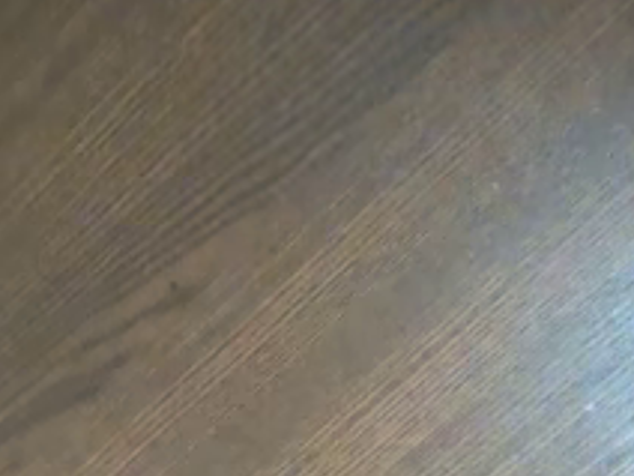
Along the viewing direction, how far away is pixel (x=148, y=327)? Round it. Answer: 0.35 m
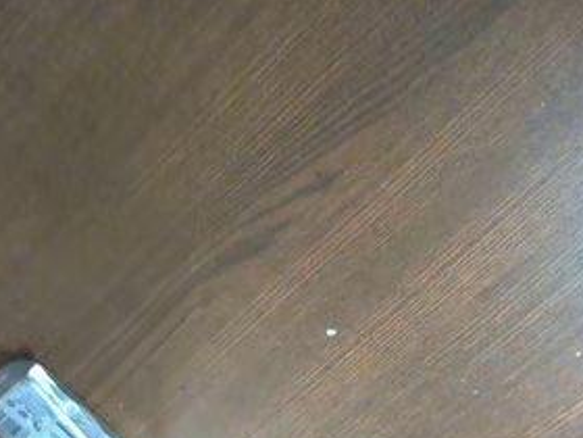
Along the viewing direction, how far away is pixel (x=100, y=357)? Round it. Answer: 0.39 m
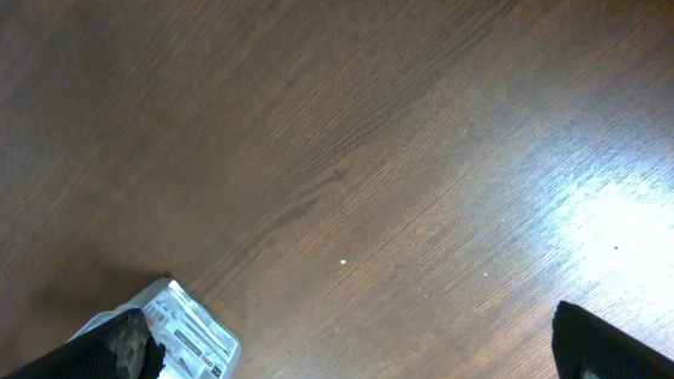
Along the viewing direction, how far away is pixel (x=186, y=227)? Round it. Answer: 0.37 m
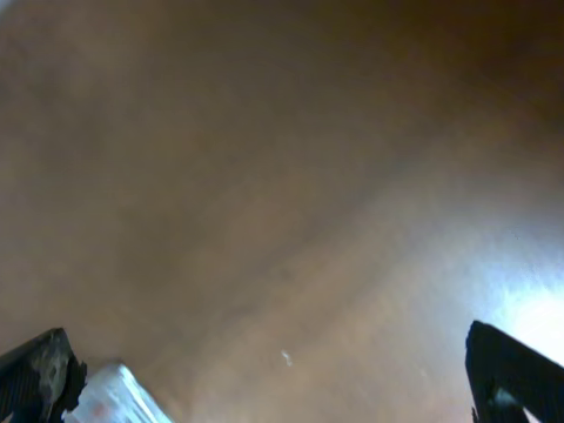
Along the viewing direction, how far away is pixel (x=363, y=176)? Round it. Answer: 0.37 m
